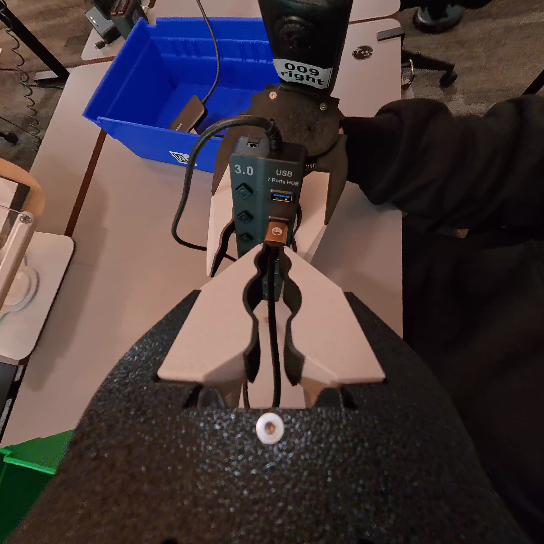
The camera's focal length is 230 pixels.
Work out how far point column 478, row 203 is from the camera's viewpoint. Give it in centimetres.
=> Depth: 28.5 centimetres.
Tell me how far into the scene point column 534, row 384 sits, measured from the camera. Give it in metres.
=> About 0.208 metres from the camera.
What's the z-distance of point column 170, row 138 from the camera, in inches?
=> 13.3 inches.
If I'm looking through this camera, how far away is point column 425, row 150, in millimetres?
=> 251 millimetres or so.
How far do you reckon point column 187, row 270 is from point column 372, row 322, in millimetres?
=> About 341 millimetres.
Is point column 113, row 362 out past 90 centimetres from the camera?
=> No.
